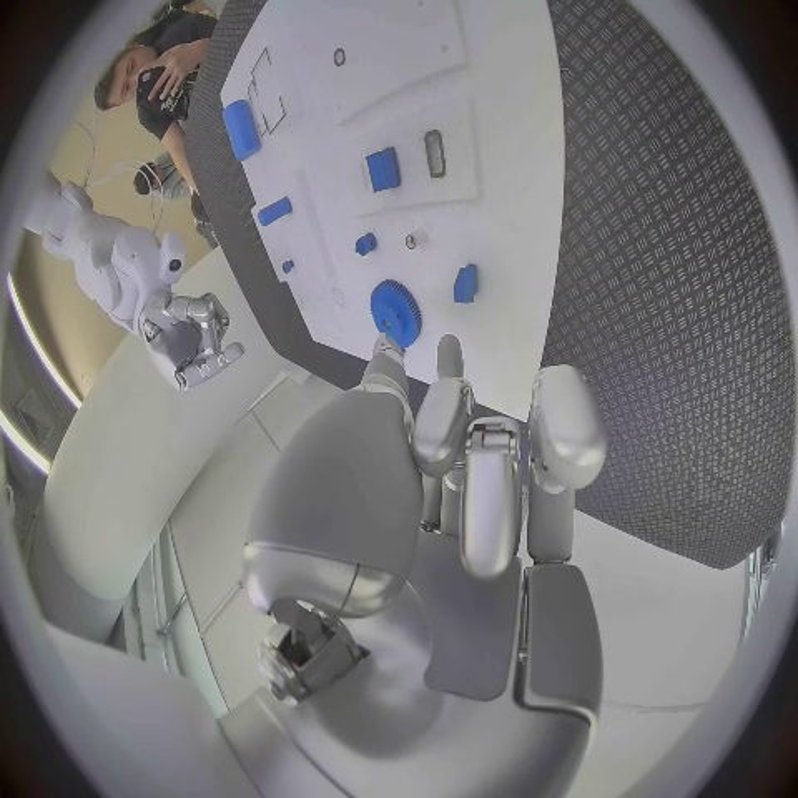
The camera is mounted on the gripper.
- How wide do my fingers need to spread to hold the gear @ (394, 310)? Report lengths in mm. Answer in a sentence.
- The true width of the gear @ (394, 310) is 59mm.
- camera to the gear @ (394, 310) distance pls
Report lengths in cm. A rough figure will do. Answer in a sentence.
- The distance from the camera to the gear @ (394, 310) is 21cm.
